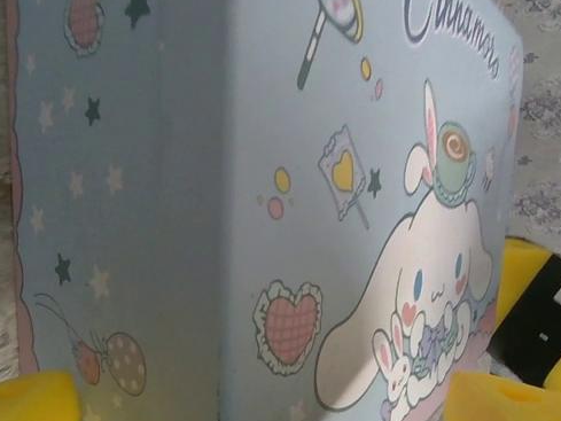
Input: Estimate the true distance between the spot at (406, 110) and the spot at (26, 347). (Unit: meters) Roughly is fine.
Output: Around 0.10 m
Input: Estimate depth: the spot at (342, 40). (Unit: meters) Roughly is fine.
Output: Around 0.08 m
Input: Distance of the spot at (528, 293) from camera < 0.36 m?
Output: Yes
Input: Looking at this photo, what's the depth of the spot at (548, 95) (meters)? Roughly is fine.
Output: Around 0.52 m
Input: Depth of the spot at (340, 320) from the viewer (meters)? Roughly is fine.
Output: Around 0.09 m
Input: Range to the spot at (372, 259) (meters)? Roughly is fine.
Output: Around 0.09 m
Input: Does the spot at (26, 347) fall at a range of less than 0.05 m from the camera?
Output: No
Input: Please verify whether the lens is less than 0.2 m from the spot at (406, 110).
Output: Yes
